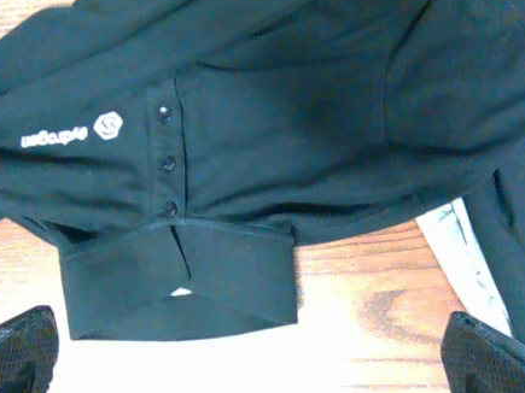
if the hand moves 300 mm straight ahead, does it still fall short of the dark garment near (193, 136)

No

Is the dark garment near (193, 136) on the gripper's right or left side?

Left

